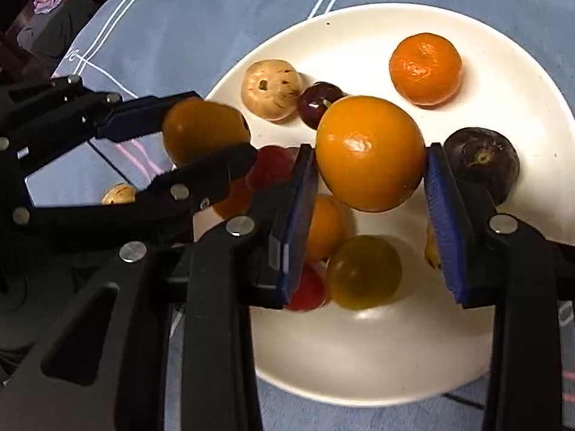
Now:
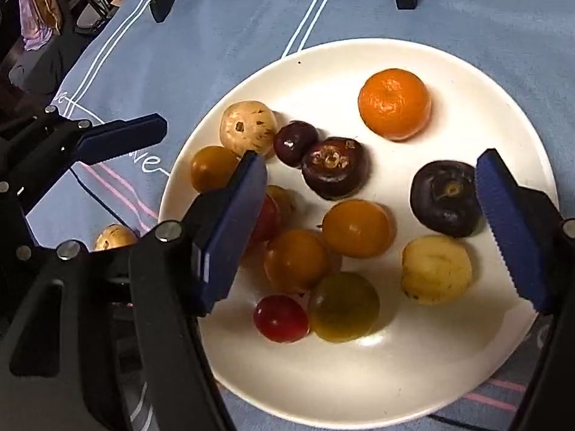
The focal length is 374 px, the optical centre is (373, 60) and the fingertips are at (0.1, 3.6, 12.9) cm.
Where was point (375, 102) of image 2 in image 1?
[408, 65]
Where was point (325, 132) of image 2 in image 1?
[353, 95]
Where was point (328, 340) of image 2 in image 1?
[347, 309]
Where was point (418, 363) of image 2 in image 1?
[438, 336]
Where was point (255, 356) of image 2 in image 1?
[266, 325]
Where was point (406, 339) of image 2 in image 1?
[427, 310]
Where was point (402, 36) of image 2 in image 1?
[434, 4]
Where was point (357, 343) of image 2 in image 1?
[376, 313]
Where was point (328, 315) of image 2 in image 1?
[348, 283]
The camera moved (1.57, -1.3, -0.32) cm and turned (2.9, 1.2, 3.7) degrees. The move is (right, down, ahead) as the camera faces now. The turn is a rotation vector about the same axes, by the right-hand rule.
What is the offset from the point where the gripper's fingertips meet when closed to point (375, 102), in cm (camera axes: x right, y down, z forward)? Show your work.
In image 1: (408, 65)
Lens distortion: small
Corrected for the turn = (408, 65) rotated by (-2.9, -1.2, -3.7) degrees = (401, 82)
Disparity in x = 401 − 375 = 26 px
Pixels from centre = 401 − 373 = 28 px
Depth = (focal length × move right − pixels from centre × move ahead) / disparity = (374 × 1.57 − 28 × (-0.32)) / 26 = (587.18 − (-8.96)) / 26 = 596.14 / 26 = 22.9 cm
Right of the camera = (x − centre x) × depth / focal length = (375 − 373) × 22.9 / 374 = 0.1 cm
Down from the camera = (y − centre y) × depth / focal length = (102 − 60) × 22.9 / 374 = 2.6 cm
From the fingertips = (right, down, depth) − fingertips = (0.1, 2.6, 22.9) − (0.1, 3.6, 12.9) = (0.0, -1.0, 10.0) cm
Between the fingers? no
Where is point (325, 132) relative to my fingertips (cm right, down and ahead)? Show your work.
In image 1: (353, 95)
Lens distortion: small
Corrected for the turn = (353, 95) rotated by (-2.9, -1.2, -3.7) degrees = (348, 116)
Disparity in x = 348 − 325 = 23 px
Pixels from centre = 348 − 373 = -25 px
Depth = (focal length × move right − pixels from centre × move ahead) / disparity = (374 × 1.57 − (-25) × (-0.32)) / 23 = (587.18 − 8) / 23 = 579.18 / 23 = 25.2 cm
Right of the camera ≈ -3.3 cm
Down from the camera ≈ 5.0 cm
From the fingertips = (right, down, depth) − fingertips = (-3.3, 5.0, 25.2) − (0.1, 3.6, 12.9) = (-3.4, 1.4, 12.3) cm
Between the fingers? no
